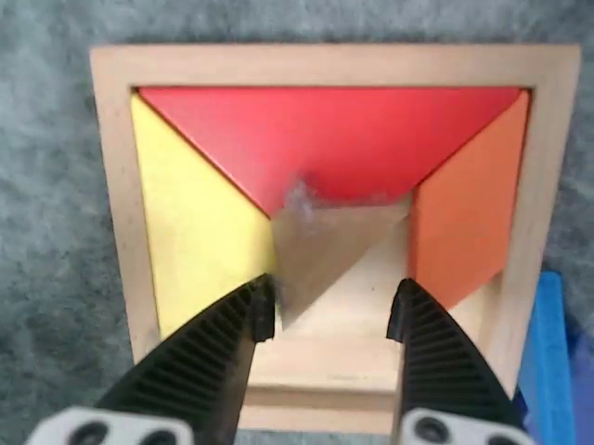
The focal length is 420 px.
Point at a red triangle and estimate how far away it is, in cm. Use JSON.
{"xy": [359, 146], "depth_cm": 11.6}
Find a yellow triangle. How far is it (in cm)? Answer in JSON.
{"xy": [209, 235], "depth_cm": 13.0}
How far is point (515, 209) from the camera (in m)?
0.12
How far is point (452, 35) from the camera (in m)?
0.11
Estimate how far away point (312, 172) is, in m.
0.12
